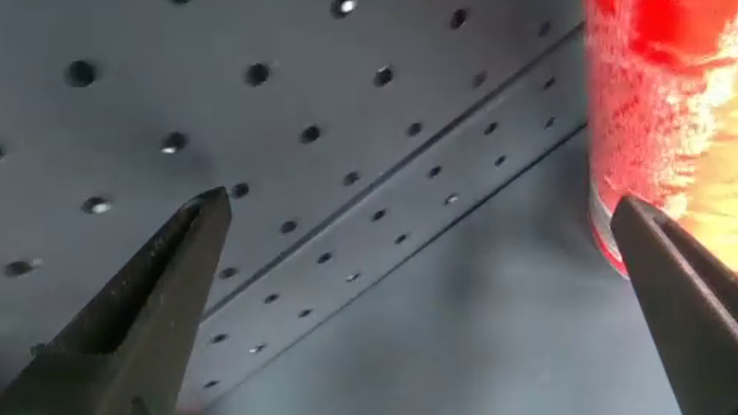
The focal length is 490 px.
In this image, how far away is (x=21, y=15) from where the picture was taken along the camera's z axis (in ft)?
0.281

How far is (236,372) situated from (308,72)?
13.6 cm

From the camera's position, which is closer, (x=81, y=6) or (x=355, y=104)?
(x=81, y=6)

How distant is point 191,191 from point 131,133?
23 mm

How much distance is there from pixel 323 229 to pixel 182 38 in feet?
0.262

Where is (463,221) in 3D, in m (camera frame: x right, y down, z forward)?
(0.039, 0.006, 0.204)

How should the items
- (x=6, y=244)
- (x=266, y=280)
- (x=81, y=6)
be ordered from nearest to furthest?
1. (x=81, y=6)
2. (x=6, y=244)
3. (x=266, y=280)

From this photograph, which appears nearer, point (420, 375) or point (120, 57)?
point (120, 57)

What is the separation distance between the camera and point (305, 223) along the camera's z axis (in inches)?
6.31

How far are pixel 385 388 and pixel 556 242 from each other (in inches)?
3.44

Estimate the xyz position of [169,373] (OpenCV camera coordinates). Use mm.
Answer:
(-39, 32, 94)

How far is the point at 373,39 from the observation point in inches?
4.84

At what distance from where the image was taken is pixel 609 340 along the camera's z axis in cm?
16.8

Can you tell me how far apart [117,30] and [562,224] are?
6.32 inches

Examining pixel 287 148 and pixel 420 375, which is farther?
pixel 420 375

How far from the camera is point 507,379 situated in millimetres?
174

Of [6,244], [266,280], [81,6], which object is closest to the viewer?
[81,6]

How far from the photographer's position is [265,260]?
0.164 meters

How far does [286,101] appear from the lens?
12.3 cm

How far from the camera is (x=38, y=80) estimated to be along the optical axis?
0.094 meters

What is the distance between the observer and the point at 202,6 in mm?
99

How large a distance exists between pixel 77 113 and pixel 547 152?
167 millimetres

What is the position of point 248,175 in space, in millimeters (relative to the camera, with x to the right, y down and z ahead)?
(-32, -8, 134)
